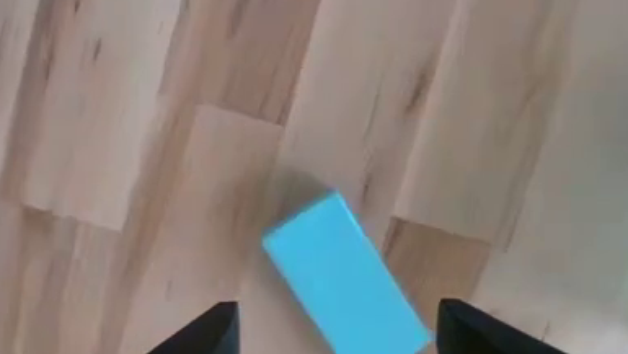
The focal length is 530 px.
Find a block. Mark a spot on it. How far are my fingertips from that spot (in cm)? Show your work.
Where the fingertips would meet: pixel (346, 321), depth ≈ 10.9 cm
Block: pixel (322, 252), depth ≈ 17.3 cm
Ahead = object depth - fingertip depth = 17.3 - 10.9 = 6.4 cm
Right of the fingertips ≈ -0.2 cm
Down from the fingertips ≈ -1.2 cm
Straight-line distance = √(ahead² + right² + down²) = √(6.4² + (-0.2)² + (-1.2)²) = 6.5 cm
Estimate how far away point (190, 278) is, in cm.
18.7
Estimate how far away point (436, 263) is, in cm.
19.2
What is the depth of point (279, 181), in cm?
18.4
